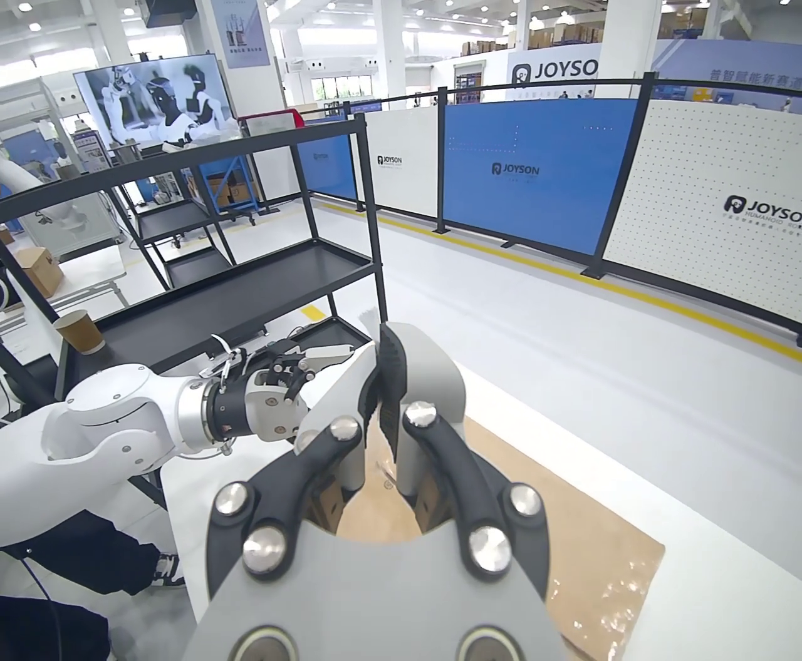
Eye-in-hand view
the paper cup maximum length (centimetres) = 10
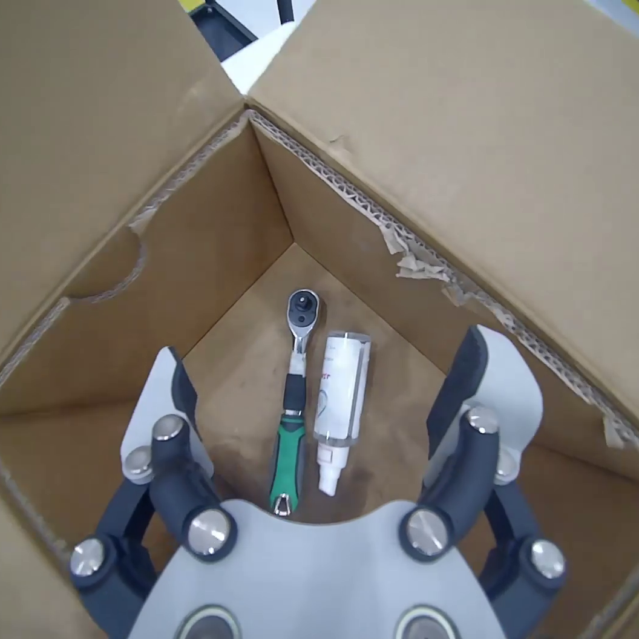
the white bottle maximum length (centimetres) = 14
